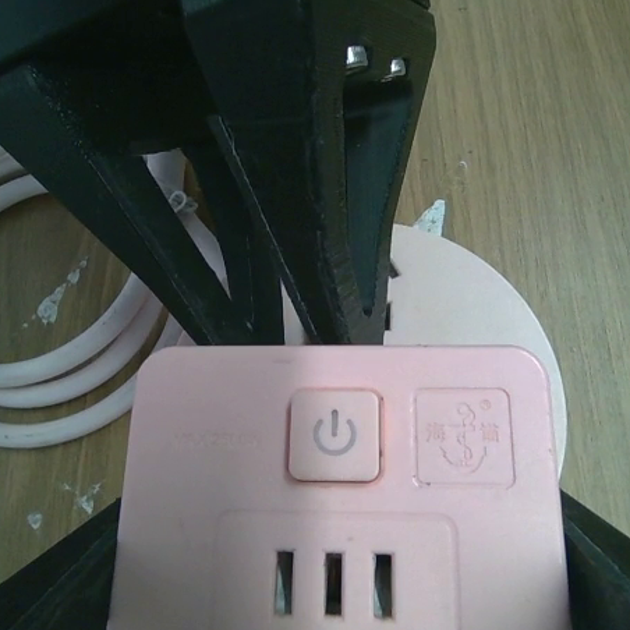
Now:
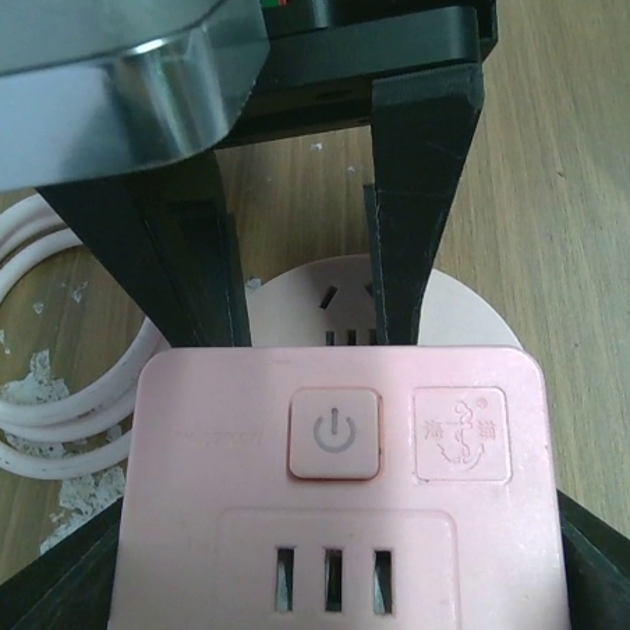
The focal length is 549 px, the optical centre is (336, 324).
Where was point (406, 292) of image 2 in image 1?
moved
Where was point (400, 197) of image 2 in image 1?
moved
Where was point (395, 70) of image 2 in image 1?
moved
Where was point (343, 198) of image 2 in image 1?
hidden
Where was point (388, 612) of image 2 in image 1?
moved
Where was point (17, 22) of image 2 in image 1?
out of view
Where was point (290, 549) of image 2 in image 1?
moved
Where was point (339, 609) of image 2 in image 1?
moved
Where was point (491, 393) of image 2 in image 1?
moved
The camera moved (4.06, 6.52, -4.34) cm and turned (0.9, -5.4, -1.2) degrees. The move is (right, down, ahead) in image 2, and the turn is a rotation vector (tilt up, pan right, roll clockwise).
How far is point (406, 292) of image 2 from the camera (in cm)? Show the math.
In image 1: it moved, so can't triangulate
Depth ≈ 11.4 cm
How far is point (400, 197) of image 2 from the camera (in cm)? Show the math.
In image 1: it moved, so can't triangulate
Depth ≈ 10.2 cm
